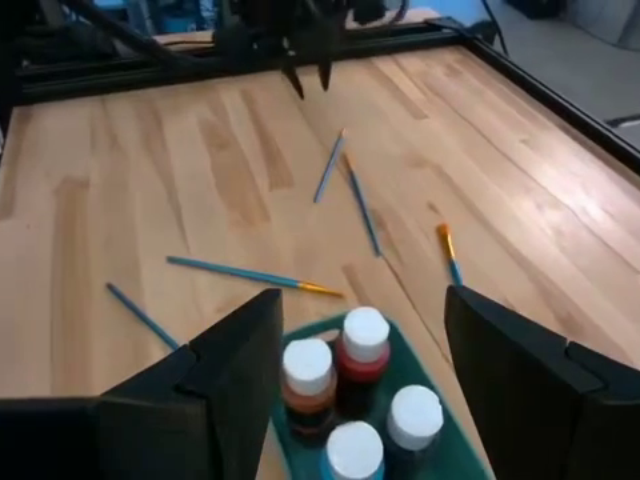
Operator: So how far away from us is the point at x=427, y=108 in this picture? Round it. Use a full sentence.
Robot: In this image, the depth of the point at x=427, y=108 is roughly 62 centimeters.
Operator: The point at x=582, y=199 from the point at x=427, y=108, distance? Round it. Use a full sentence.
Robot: The point at x=582, y=199 and the point at x=427, y=108 are 24 centimeters apart.
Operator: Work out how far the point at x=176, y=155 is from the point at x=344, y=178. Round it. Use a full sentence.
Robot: Going straight from the point at x=176, y=155 to the point at x=344, y=178 covers 21 centimeters.
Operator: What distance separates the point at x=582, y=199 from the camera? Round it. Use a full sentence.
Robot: From the viewpoint of this photo, the point at x=582, y=199 is 49 centimeters away.
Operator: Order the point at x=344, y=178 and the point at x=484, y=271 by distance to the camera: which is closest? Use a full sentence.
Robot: The nearer to the camera, of the point at x=344, y=178 and the point at x=484, y=271, is the point at x=484, y=271.
